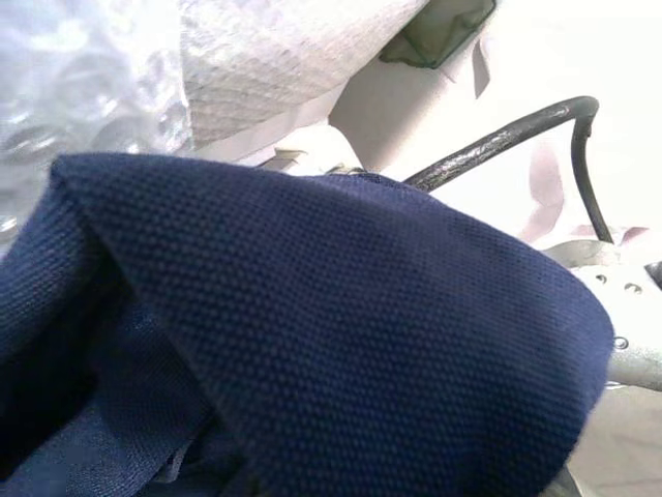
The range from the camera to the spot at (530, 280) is 0.071 meters.
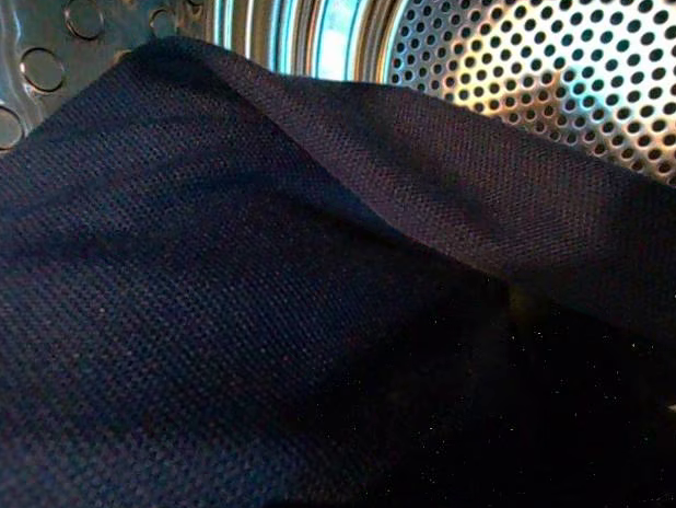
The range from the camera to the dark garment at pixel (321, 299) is 0.066 meters.
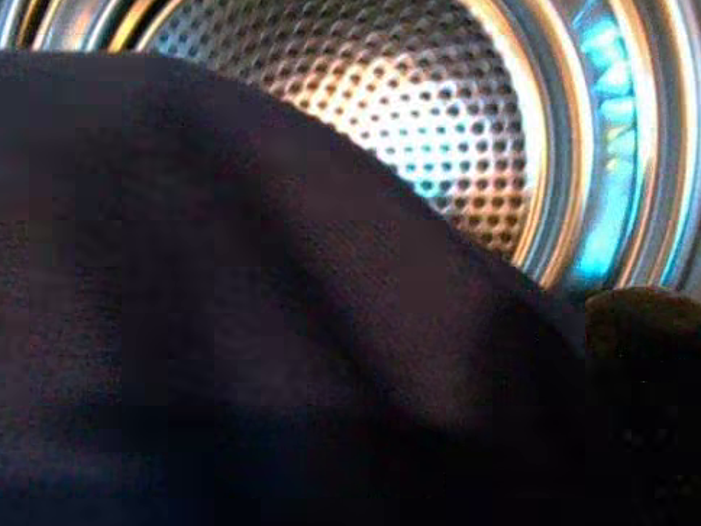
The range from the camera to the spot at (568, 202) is 0.381 meters.
